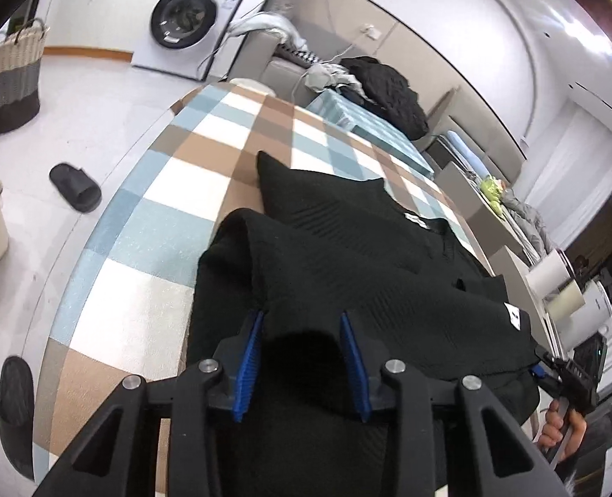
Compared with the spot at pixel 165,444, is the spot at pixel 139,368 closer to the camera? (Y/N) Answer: N
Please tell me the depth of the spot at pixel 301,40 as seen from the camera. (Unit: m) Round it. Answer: 1.9 m
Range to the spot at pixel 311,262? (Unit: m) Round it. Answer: 0.2 m
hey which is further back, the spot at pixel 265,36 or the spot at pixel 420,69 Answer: The spot at pixel 420,69
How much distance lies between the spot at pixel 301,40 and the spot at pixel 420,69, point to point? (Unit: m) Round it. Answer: 1.6 m
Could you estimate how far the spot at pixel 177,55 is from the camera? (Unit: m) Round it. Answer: 1.6 m
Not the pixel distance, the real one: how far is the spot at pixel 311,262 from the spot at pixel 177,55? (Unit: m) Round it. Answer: 2.4 m
